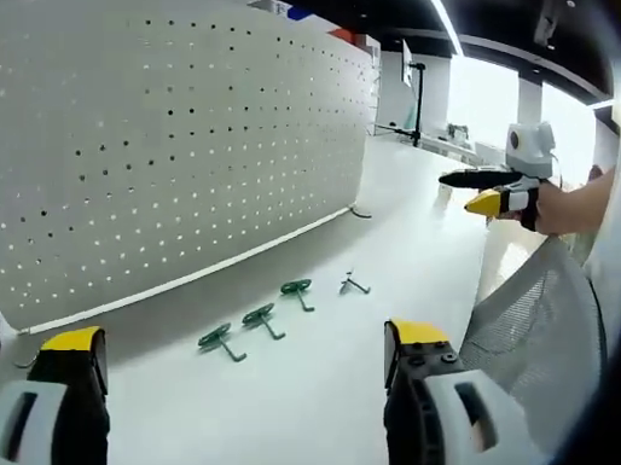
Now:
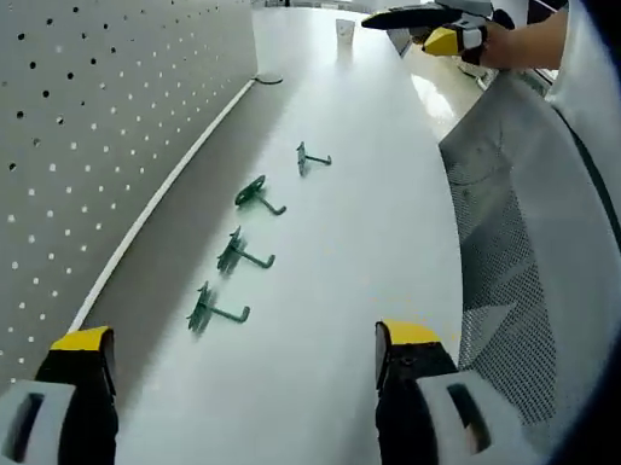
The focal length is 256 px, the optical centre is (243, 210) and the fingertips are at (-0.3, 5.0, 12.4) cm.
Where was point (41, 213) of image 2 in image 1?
[132, 227]
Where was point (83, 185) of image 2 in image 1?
[172, 227]
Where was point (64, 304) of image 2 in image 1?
[112, 289]
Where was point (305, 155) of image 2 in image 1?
[349, 279]
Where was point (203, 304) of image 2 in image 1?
[218, 335]
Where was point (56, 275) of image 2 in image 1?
[117, 269]
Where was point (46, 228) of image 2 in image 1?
[130, 238]
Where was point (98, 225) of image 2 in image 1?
[164, 258]
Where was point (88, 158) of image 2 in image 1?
[185, 212]
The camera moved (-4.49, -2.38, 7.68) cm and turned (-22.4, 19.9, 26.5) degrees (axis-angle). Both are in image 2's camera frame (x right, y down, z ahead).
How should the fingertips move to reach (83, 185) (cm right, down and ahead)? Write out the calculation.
Match in image 1: (172, 227)
Lens distortion: too large to triangulate
Estimated depth: about 19.0 cm
Right of the camera: about -13.8 cm
Down from the camera: about -2.2 cm
From the fingertips = (right, down, depth) - fingertips = (-13.8, -2.2, 19.0) - (-0.3, 5.0, 12.4) = (-13.5, -7.2, 6.6) cm
Between the fingers? no
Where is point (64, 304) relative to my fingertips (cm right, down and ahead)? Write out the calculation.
Match in image 1: (112, 289)
Lens distortion: too large to triangulate
Estimated depth: about 18.4 cm
Right of the camera: about -16.7 cm
Down from the camera: about 8.8 cm
From the fingertips = (right, down, depth) - fingertips = (-16.7, 8.8, 18.4) - (-0.3, 5.0, 12.4) = (-16.4, 3.8, 6.0) cm
Between the fingers? no
